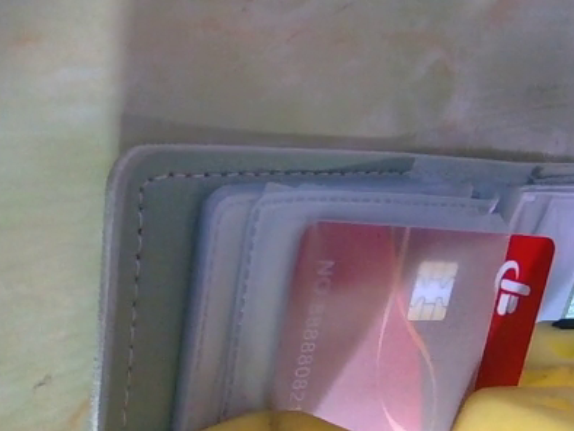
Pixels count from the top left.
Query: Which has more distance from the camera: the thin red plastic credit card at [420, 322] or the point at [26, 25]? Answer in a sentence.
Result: For the point at [26, 25] versus the thin red plastic credit card at [420, 322], the deeper object is the thin red plastic credit card at [420, 322].
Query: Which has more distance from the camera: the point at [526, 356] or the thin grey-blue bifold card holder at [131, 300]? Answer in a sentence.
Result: For the thin grey-blue bifold card holder at [131, 300] versus the point at [526, 356], the deeper object is the point at [526, 356].
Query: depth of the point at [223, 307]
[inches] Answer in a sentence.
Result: The distance from the camera to the point at [223, 307] is 3.2 inches.
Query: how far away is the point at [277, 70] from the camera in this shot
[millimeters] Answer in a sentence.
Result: The distance from the camera to the point at [277, 70] is 79 millimeters.
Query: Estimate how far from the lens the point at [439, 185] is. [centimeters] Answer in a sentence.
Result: Relative to the camera, the point at [439, 185] sits at a depth of 10.9 centimeters.
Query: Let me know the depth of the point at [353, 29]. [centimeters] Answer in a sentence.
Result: The point at [353, 29] is at a depth of 8.6 centimeters.
